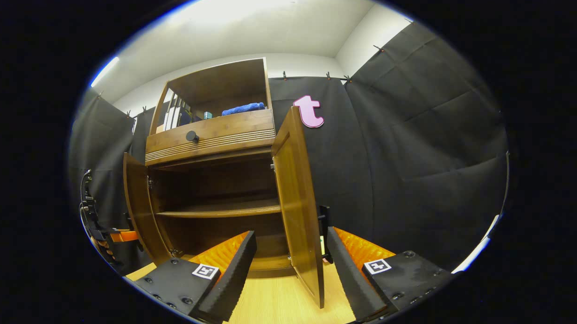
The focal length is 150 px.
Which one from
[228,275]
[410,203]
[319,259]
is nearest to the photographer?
[228,275]

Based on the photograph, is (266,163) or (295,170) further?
(266,163)

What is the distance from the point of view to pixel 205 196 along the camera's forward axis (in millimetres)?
785

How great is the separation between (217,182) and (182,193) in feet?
0.766

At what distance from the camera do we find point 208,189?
2.614 ft

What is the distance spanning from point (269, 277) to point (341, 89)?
63.08 inches

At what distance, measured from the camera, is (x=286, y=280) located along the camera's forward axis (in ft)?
1.439

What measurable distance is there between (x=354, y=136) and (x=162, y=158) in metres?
1.183

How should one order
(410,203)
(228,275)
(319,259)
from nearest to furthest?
(228,275), (319,259), (410,203)

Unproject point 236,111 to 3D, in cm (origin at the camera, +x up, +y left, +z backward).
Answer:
(23.3, 20.6, -54.2)

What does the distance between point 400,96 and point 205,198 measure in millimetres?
1455

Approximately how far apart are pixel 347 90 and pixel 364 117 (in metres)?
0.387

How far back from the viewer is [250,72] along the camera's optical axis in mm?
724

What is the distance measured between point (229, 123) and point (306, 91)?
0.870 metres

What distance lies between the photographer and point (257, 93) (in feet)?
3.095

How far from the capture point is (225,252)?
89 mm

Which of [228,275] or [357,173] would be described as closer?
[228,275]

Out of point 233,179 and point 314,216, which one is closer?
point 314,216

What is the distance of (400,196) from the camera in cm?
73.9

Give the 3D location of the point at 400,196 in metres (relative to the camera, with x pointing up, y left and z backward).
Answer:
(-0.239, -0.722, -0.739)

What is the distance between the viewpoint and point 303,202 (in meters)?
0.225

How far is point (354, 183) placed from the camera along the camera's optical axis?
3.203ft

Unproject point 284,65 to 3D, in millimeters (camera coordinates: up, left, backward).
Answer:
(1229, 40, -1329)
